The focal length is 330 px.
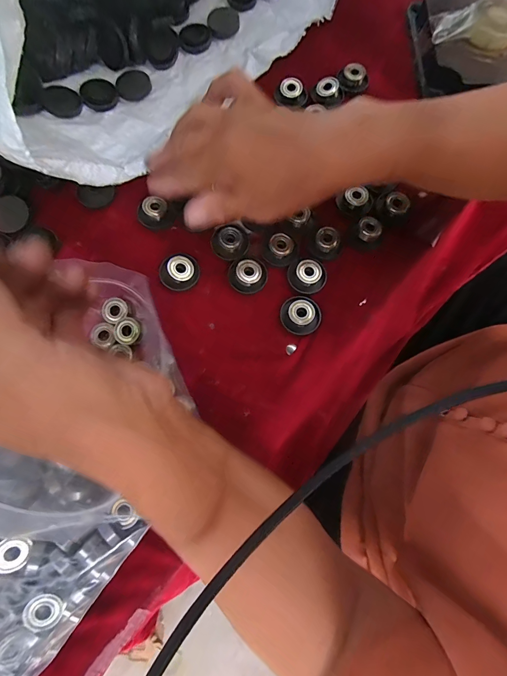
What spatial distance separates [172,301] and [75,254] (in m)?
0.098

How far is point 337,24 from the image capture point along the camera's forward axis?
36.0cm

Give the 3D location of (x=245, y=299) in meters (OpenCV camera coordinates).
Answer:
(-0.007, -0.033, 0.284)

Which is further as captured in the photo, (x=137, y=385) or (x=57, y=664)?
(x=57, y=664)

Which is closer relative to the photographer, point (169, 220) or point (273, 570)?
point (273, 570)

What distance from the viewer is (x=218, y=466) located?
18.3 centimetres

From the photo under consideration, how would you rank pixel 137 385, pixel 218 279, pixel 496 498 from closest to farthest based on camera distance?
pixel 137 385
pixel 496 498
pixel 218 279

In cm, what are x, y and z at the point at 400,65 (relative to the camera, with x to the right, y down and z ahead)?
(15.6, -28.8, 35.2)

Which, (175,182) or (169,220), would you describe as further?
(169,220)

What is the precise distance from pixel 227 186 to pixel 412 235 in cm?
17.7

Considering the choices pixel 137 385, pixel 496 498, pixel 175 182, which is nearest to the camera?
pixel 137 385

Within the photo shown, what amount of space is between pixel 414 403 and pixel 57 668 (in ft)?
1.114

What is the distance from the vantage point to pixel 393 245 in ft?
0.988

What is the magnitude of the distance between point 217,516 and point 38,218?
0.283 metres

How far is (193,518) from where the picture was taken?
16.6cm

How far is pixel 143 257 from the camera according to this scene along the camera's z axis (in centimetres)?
29.4

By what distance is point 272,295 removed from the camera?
28.5cm

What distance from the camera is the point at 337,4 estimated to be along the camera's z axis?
1.168 ft

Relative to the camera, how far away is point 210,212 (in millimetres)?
239

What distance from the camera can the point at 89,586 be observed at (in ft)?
0.680

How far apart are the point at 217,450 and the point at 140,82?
1.156 ft

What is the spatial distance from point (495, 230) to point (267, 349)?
0.356 m

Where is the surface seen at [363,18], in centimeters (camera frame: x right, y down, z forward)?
(12.3, -36.0, 37.4)
